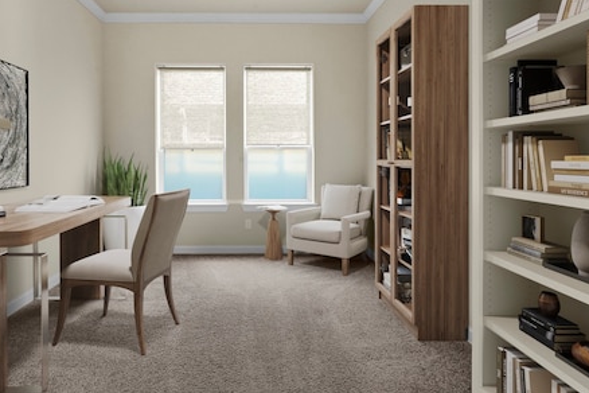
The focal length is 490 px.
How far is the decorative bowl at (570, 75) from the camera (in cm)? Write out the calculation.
Opposite edges: (555, 72), (586, 72)
True size ≈ 11.0 cm
Size in the image = 586 − 555 = 31 px
Depth = focal length × true size ÷ size in the image = 490 × 11.0 ÷ 31 = 173.9 cm
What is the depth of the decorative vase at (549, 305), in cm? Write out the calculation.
Opposite edges: (549, 291), (549, 316)
True size ≈ 10.0 cm
Size in the image = 316 − 291 = 25 px
Depth = focal length × true size ÷ size in the image = 490 × 10.0 ÷ 25 = 196.0 cm
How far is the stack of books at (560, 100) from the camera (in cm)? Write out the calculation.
Opposite edges: (528, 103), (585, 94)
True size ≈ 21.3 cm
Size in the image = √((585 − 528)² + (103 − 94)²) = 58 px
Depth = focal length × true size ÷ size in the image = 490 × 21.3 ÷ 58 = 179.9 cm
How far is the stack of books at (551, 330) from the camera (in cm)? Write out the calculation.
Opposite edges: (521, 309), (581, 341)
True size ≈ 25.3 cm
Size in the image = √((581 − 521)² + (341 − 309)²) = 68 px
Depth = focal length × true size ÷ size in the image = 490 × 25.3 ÷ 68 = 182.3 cm
